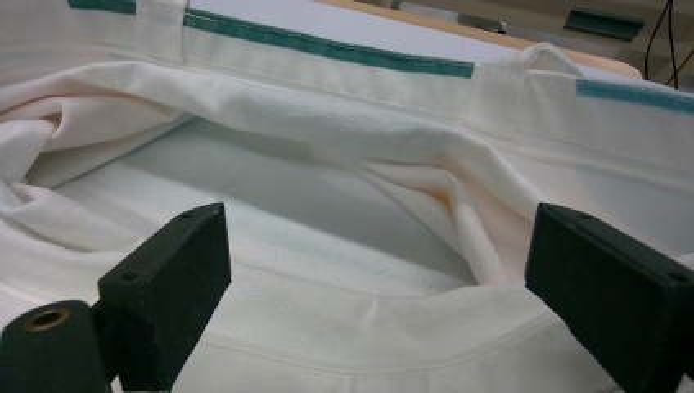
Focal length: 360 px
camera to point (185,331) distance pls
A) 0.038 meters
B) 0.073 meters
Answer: B
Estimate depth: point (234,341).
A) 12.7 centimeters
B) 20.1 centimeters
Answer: A
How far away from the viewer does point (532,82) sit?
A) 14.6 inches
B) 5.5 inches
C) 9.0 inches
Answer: B
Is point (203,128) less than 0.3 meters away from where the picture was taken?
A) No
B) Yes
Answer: B
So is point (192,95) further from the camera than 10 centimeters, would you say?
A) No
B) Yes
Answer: B
